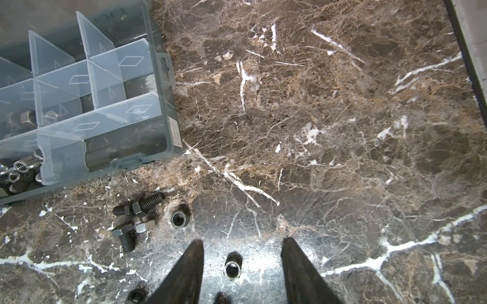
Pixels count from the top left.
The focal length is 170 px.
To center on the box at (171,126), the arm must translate left.
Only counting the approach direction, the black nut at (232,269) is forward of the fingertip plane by 65 millimetres.
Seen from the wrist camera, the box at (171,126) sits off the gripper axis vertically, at 21 millimetres up.
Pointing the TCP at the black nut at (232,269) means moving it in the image down.
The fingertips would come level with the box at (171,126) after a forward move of 132 millimetres.
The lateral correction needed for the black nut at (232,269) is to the left.
